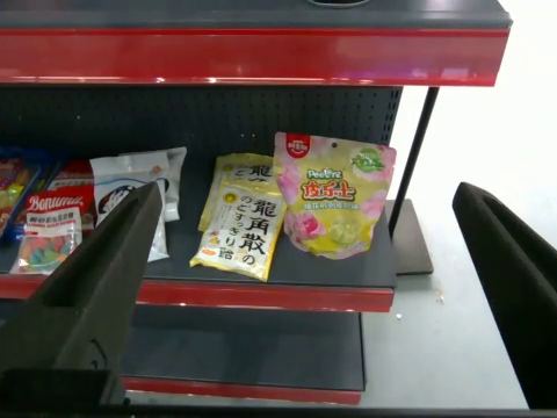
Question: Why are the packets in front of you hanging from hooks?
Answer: They aren't hanging from hooks; they are resting on a shelf.

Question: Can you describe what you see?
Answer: I see a dark store-style shelf with red edges holding several bags of sweets and snacks, with the dark fingers of my gripper at both sides of the view.

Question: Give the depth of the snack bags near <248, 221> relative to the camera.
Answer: 666 millimeters, roughly.

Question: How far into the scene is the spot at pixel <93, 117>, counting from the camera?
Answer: Maybe 745 millimeters.

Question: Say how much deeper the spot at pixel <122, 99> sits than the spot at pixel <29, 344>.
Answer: Depth difference is 640 millimeters.

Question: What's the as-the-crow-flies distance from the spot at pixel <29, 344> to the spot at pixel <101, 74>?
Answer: Around 285 millimeters.

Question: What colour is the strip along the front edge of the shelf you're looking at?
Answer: The strip along the front edge is red.

